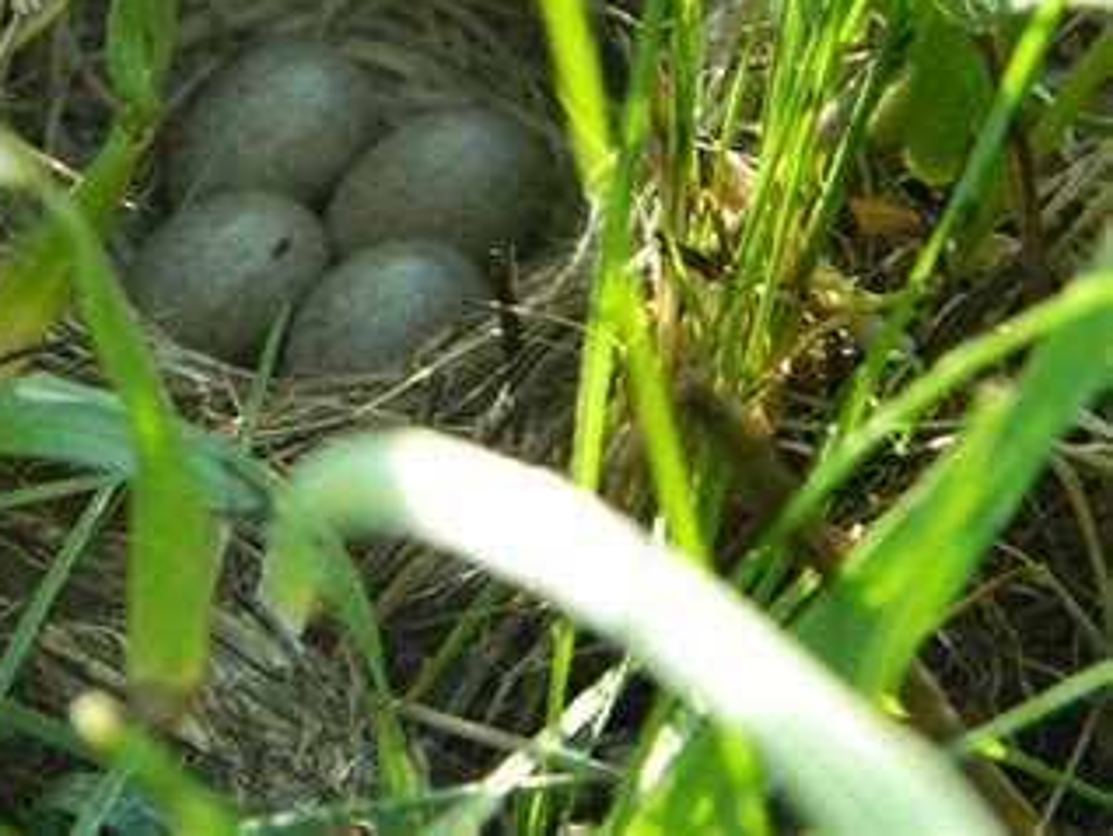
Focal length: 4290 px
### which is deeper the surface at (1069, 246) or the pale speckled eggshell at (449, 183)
the pale speckled eggshell at (449, 183)

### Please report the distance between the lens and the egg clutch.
42.8 cm

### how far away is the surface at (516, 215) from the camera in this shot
41.9 cm

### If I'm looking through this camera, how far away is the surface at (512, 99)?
43.9 cm

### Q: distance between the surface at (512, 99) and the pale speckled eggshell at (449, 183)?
2.6 cm

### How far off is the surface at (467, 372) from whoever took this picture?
35.1 cm

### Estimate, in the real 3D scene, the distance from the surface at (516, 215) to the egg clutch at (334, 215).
2.0 cm

